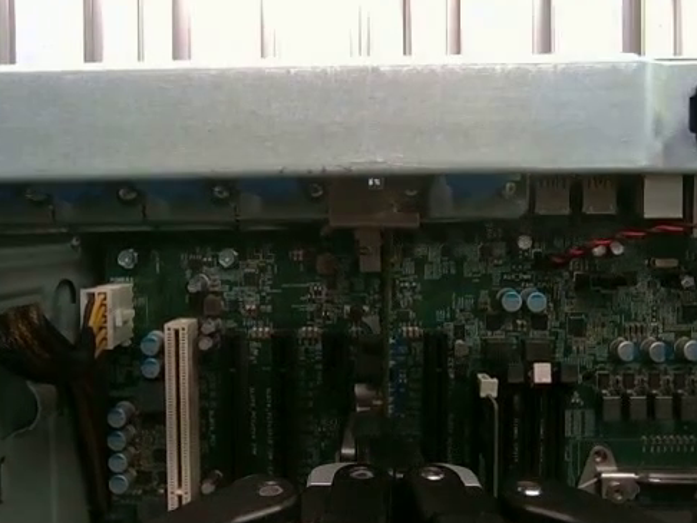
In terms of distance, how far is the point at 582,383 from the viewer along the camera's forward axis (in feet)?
0.755

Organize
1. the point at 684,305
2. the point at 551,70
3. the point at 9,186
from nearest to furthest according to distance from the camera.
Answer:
the point at 551,70
the point at 9,186
the point at 684,305

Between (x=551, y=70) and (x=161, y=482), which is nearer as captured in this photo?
(x=551, y=70)

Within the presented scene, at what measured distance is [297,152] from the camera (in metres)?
0.080

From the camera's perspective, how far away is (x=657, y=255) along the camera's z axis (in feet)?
0.744

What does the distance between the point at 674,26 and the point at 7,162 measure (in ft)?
0.858

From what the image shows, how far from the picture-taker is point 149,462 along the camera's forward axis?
0.237 m

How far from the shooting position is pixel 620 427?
23.0 centimetres

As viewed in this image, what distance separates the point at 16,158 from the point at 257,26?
0.180 metres

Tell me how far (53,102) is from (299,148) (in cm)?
3.6

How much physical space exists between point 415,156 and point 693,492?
22.6cm

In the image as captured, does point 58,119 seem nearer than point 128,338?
Yes

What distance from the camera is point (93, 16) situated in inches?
9.49

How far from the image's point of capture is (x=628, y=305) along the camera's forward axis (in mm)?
228

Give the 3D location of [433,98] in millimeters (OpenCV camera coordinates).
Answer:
(12, -23, 79)

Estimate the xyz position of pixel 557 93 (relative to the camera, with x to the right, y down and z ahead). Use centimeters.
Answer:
(2.9, -2.4, 7.8)

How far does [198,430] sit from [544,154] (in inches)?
7.84

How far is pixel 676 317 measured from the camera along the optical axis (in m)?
0.228

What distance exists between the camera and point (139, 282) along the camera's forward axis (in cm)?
23.4

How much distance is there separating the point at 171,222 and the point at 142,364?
121 millimetres

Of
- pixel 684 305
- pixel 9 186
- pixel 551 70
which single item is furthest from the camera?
pixel 684 305

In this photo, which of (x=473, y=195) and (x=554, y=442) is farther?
(x=554, y=442)

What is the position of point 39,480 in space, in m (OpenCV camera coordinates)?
(-0.110, 0.078, 0.204)
